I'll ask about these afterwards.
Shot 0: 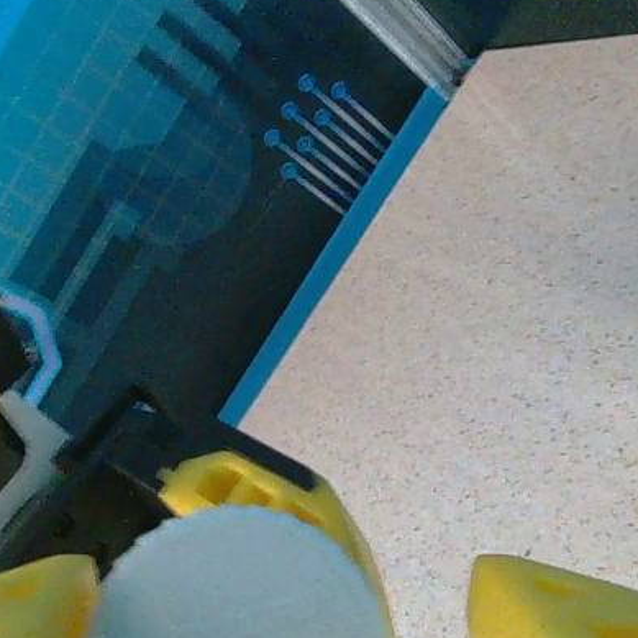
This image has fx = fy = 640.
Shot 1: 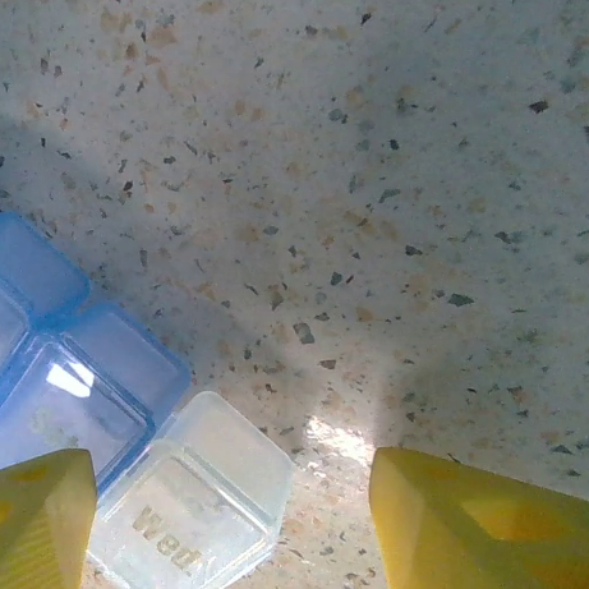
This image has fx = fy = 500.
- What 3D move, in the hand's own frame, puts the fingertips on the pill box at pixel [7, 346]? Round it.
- left 4 cm, up 2 cm, forward 1 cm
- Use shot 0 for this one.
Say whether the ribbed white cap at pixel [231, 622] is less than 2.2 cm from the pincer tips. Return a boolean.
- true
